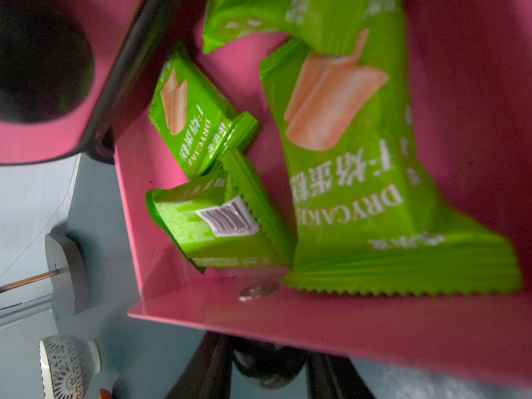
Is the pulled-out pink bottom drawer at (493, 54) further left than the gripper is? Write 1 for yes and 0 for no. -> 0
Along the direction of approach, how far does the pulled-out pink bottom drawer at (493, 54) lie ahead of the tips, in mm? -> Roughly 13 millimetres.
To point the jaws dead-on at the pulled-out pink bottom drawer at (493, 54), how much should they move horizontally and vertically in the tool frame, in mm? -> 66 millimetres to the right; 93 millimetres up.
